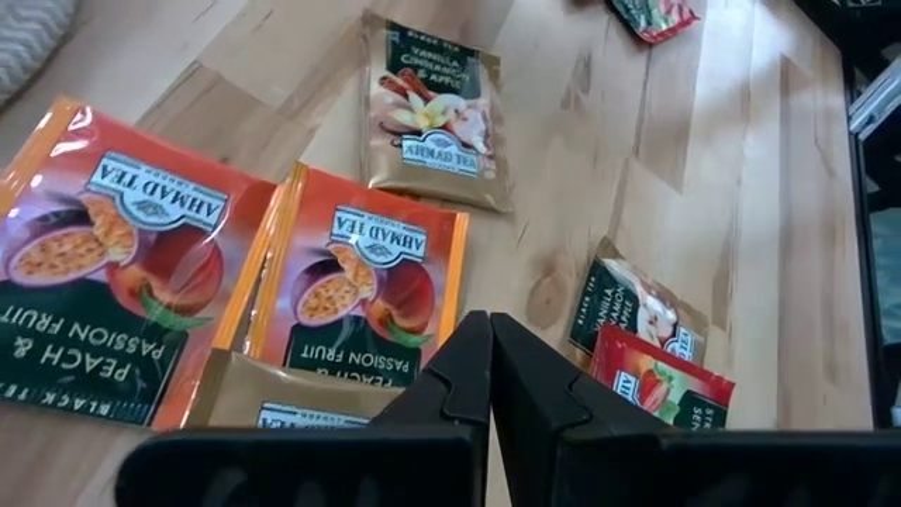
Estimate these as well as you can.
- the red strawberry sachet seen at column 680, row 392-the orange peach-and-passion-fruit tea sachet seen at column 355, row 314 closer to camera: orange peach-and-passion-fruit tea sachet
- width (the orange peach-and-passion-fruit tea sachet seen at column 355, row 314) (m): 0.063
